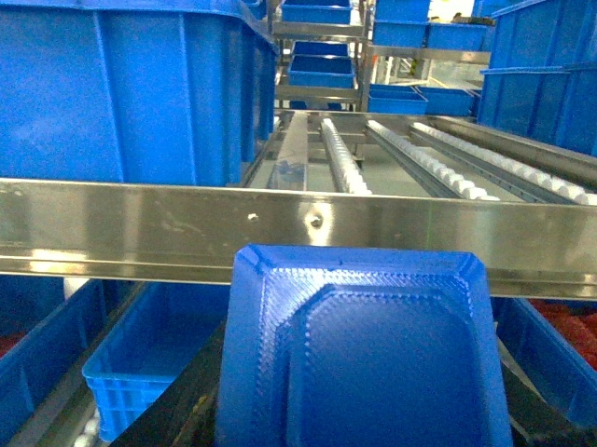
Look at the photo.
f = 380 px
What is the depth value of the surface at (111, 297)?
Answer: ~98.9 centimeters.
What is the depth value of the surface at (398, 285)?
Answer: ~6.3 centimeters.
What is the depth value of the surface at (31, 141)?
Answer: ~32.0 centimeters.
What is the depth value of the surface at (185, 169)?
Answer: ~33.8 centimeters.
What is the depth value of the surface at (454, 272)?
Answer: ~6.4 centimeters.
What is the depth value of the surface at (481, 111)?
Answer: ~114.5 centimeters.
